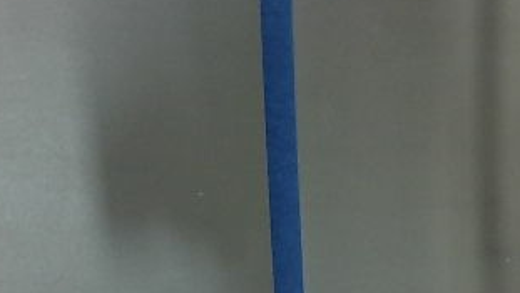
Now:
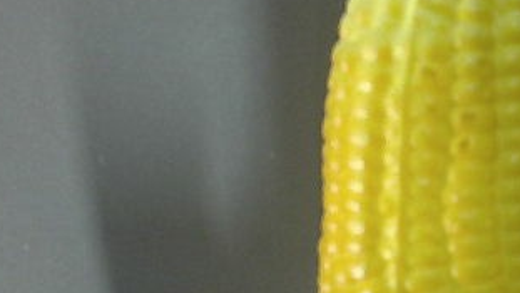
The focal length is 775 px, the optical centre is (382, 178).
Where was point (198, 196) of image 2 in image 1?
out of view
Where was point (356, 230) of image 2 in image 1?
out of view
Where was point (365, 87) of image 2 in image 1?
out of view
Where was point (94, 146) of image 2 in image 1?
out of view
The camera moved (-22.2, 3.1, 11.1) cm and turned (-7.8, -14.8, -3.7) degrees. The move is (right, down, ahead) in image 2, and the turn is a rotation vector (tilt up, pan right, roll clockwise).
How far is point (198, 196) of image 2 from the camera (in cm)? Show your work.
In image 1: out of view, so can't triangulate
Depth: about 16.0 cm
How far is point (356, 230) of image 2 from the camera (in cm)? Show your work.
In image 1: out of view, so can't triangulate
Depth: about 12.0 cm
